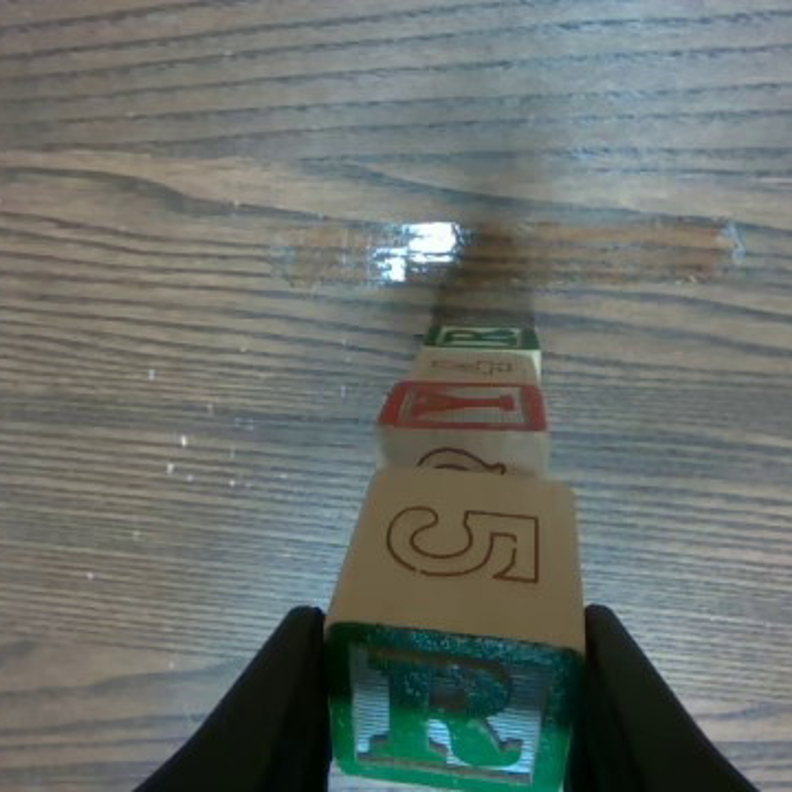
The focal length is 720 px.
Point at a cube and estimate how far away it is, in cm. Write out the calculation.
Pixel: (456, 617)
Opposite edges: (326, 619), (583, 640)
Size in the image = sqrt((583 - 326)^2 + (640 - 619)^2) = 258 px
Real size ≈ 2.9 cm
Depth = focal length * real size / size in the image = 720 * 2.9 / 258 = 8.1 cm
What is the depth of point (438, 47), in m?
0.186
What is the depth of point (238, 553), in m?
0.233
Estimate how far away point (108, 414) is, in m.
0.222
